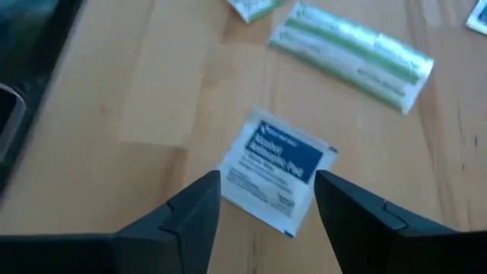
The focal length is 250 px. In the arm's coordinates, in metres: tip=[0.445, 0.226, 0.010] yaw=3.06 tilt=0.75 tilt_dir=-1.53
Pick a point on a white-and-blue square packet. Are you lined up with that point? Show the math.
White-and-blue square packet: pixel (273, 171)
Spot straight below the gripper: (272, 184)
Gap right in the image ≈ 0.001 m
Gap up in the image ≈ 0.006 m
Image right, in the arm's axes = (cos(yaw), sin(yaw)) = (cos(3.06), sin(3.06)) = (-0.997, 0.082)
Image up, in the arm's axes = (-sin(yaw), cos(yaw)) = (-0.082, -0.997)
Move = gap right × image right + gap up × image up = 0.001 × (-0.997, 0.082) + 0.006 × (-0.082, -0.997) = (-0.001, -0.006) m
Target = tip + move = (0.445, 0.226) + (-0.001, -0.006) = (0.444, 0.220) m
Distance to move = √((-0.001)² + (-0.006)²) = 0.006 m
Lined up (within 0.02 m)? 0.006 < 0.02, so yes
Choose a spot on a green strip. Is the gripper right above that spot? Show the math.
Green strip: pixel (355, 50)
Spot straight below the gripper: (272, 184)
Gap right in the image ≈ 0.051 m
Gap up in the image ≈ 0.076 m
Image right, in the arm's axes = (cos(yaw), sin(yaw)) = (cos(3.06), sin(3.06)) = (-0.997, 0.082)
Image up, in the arm's axes = (-sin(yaw), cos(yaw)) = (-0.082, -0.997)
Move = gap right × image right + gap up × image up = 0.051 × (-0.997, 0.082) + 0.076 × (-0.082, -0.997) = (-0.057, -0.072) m
Target = tip + move = (0.445, 0.226) + (-0.057, -0.072) = (0.388, 0.154) m
Distance to move = √((-0.057)² + (-0.072)²) = 0.092 m
Lined up (within 0.02 m)? 0.092 ≥ 0.02, so no
